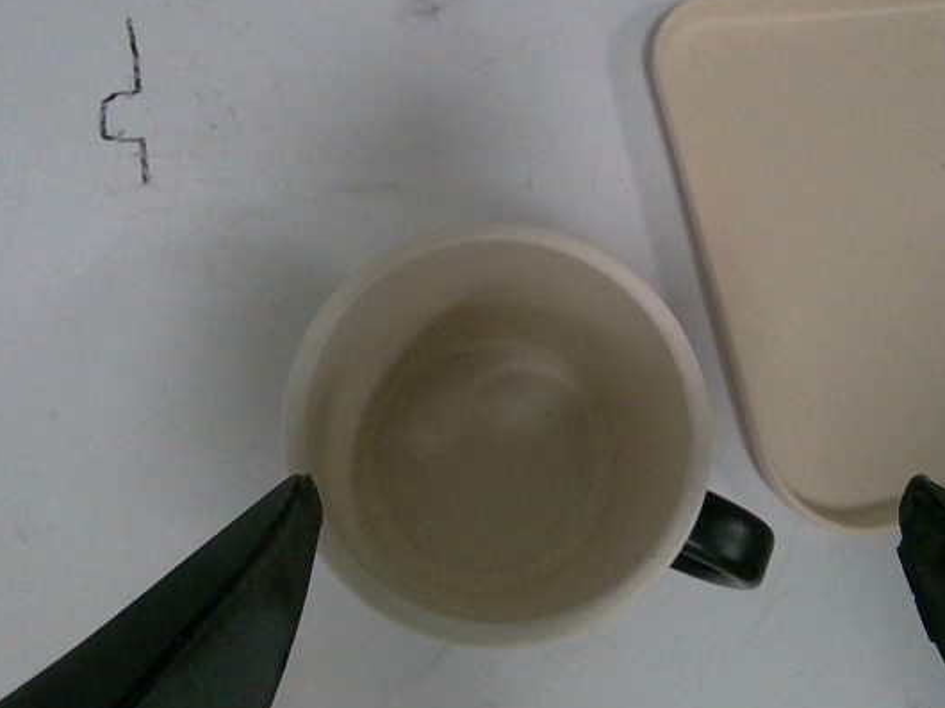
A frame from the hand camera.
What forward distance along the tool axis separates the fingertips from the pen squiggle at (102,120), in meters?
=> Roughly 0.183 m.
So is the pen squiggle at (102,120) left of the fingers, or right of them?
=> I'd say left.
